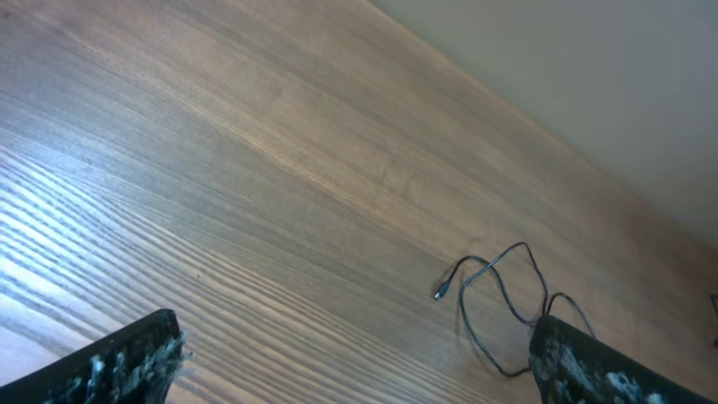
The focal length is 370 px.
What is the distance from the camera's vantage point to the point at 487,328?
43.3cm

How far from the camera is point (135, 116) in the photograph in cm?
34.9

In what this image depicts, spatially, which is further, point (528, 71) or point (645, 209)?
point (645, 209)

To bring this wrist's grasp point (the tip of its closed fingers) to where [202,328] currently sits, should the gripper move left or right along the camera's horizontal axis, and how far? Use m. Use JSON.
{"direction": "left", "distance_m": 0.129}

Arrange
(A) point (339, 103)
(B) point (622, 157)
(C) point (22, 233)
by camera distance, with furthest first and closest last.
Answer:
(B) point (622, 157), (A) point (339, 103), (C) point (22, 233)

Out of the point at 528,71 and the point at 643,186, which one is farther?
the point at 643,186

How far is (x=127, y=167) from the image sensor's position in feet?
1.070

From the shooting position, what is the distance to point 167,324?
90 millimetres

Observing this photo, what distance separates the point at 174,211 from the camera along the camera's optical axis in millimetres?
329

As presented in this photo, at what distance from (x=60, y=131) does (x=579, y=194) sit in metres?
0.740

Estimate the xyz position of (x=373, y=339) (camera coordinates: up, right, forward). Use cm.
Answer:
(-13.6, 1.4, 36.3)

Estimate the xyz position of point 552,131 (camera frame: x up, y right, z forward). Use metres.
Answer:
(0.138, 0.374, 0.701)

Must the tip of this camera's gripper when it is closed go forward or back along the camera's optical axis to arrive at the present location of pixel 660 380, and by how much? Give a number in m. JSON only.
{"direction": "back", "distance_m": 0.033}

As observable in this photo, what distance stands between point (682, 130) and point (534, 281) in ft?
1.381

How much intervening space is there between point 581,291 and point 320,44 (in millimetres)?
527

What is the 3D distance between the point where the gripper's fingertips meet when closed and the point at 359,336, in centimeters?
28.1

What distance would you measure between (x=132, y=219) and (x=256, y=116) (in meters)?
0.170

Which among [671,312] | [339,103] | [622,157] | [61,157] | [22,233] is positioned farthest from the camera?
[622,157]

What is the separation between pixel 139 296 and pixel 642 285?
746 millimetres

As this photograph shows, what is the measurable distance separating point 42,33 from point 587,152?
33.24 inches

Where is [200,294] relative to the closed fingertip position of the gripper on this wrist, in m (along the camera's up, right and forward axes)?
(-0.045, -0.135, 0.215)

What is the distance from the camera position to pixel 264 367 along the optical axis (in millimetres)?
309

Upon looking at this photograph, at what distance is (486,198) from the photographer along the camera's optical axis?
0.531 m

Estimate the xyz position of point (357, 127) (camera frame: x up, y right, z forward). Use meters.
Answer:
(0.099, -0.003, 0.475)

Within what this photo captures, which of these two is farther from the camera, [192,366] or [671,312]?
[671,312]

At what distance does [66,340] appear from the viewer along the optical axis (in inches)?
10.20

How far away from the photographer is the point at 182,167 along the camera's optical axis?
0.349 m
